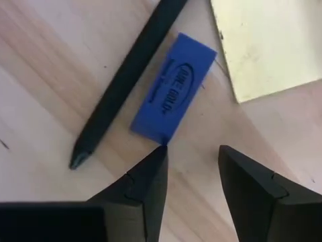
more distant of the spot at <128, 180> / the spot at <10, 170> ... the spot at <10, 170>
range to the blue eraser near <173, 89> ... 94 millimetres
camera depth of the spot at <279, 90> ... 97 millimetres
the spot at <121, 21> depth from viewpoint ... 94 millimetres
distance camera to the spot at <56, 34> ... 95 millimetres
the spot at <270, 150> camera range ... 101 millimetres
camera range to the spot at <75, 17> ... 94 millimetres
